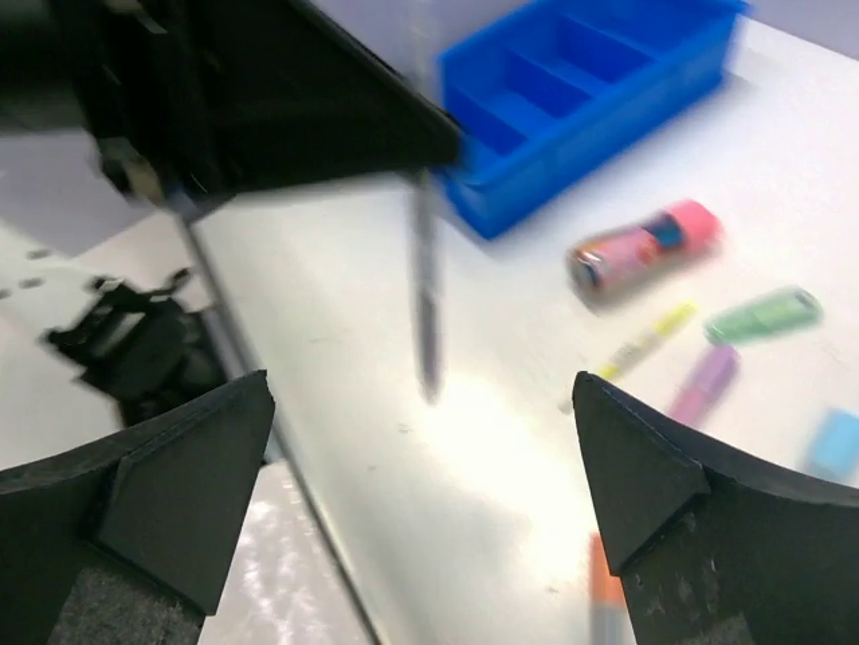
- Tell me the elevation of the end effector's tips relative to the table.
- 10.6 in
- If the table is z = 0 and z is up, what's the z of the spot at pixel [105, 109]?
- 13.2 in
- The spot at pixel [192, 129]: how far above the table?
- 12.7 in
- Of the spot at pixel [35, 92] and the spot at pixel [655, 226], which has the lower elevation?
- the spot at pixel [655, 226]
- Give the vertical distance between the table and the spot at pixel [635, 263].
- 1.2 in
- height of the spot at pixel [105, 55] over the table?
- 13.6 in
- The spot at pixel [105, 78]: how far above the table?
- 13.4 in
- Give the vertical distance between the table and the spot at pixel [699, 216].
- 1.4 in
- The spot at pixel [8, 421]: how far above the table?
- 0.0 in
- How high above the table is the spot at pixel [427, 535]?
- 0.0 in
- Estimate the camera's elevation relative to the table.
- 15.7 in
